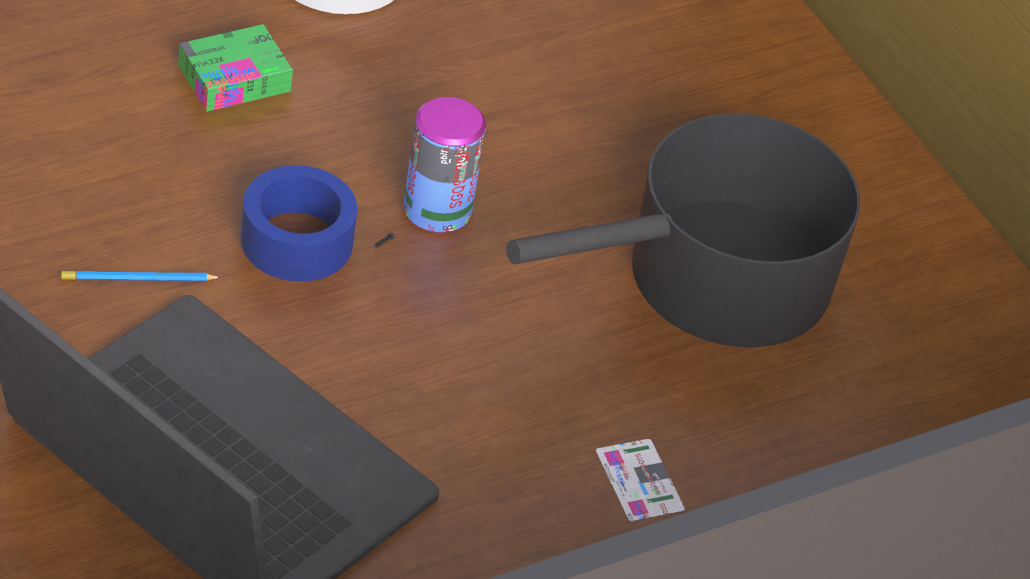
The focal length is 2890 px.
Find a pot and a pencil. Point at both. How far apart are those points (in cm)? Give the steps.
Pot: pixel (736, 212), depth ~ 281.2 cm
Pencil: pixel (136, 276), depth ~ 264.7 cm
Gap across the image ~ 56.7 cm
Depth gap = 281.2 - 264.7 = 16.5 cm
Total distance = sqrt(gap across the image**2 + depth gap**2) = sqrt(56.7**2 + 16.5**2) = 59.1 cm
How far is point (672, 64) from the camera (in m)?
2.959
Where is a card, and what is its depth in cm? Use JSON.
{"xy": [640, 480], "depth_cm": 256.0}
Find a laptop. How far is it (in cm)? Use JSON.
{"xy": [233, 420], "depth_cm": 253.4}
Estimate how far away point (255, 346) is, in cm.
259.8
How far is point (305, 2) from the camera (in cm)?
294.1
